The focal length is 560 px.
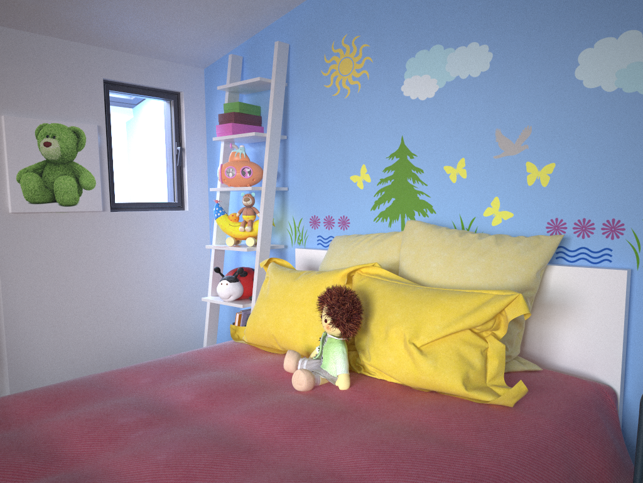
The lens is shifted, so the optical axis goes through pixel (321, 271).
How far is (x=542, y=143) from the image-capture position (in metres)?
2.08

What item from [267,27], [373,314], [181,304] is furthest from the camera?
[181,304]

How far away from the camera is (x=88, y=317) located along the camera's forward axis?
9.60ft

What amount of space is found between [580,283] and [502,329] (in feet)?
1.52

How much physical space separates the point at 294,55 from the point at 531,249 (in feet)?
5.36

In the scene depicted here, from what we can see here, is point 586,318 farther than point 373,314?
Yes

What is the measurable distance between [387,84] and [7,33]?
1747mm

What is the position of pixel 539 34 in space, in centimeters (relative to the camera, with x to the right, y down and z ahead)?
(81, -87, 205)

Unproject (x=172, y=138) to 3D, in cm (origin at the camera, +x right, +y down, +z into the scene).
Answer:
(-88, -79, 329)

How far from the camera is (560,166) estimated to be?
2049 millimetres

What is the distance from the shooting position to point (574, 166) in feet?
6.62

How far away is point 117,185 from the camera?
3.05 m

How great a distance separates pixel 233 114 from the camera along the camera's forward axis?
9.51 feet

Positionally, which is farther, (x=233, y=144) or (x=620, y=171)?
(x=233, y=144)

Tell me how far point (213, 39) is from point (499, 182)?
5.78 ft

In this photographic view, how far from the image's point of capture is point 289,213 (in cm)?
299

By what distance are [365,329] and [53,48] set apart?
2.09 meters

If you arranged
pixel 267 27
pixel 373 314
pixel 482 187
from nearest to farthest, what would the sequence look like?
pixel 373 314 < pixel 482 187 < pixel 267 27

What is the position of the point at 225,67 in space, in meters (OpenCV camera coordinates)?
(-0.56, -1.18, 3.22)

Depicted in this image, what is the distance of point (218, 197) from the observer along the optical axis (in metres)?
3.06

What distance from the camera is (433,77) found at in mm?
2353

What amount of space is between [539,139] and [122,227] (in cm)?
214

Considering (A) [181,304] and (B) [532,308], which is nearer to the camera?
(B) [532,308]
